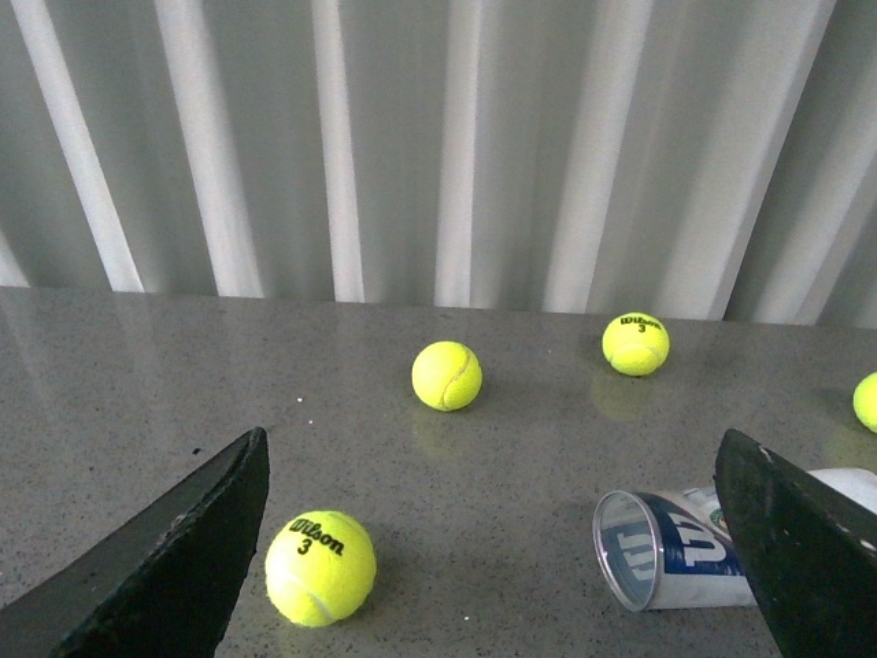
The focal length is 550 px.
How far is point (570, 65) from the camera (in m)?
0.58
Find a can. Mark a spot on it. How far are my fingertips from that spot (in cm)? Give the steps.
Where the fingertips would meet: pixel (485, 452), depth ≈ 10.2 cm
Can: pixel (673, 550), depth ≈ 31.7 cm
Ahead = object depth - fingertip depth = 31.7 - 10.2 = 21.5 cm
Right of the fingertips ≈ 12.9 cm
Down from the fingertips ≈ 10.3 cm
Total distance = sqrt(ahead^2 + right^2 + down^2) = sqrt(21.5^2 + 12.9^2 + 10.3^2) = 27.1 cm
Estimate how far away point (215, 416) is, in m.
0.51
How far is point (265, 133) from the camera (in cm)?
62.3
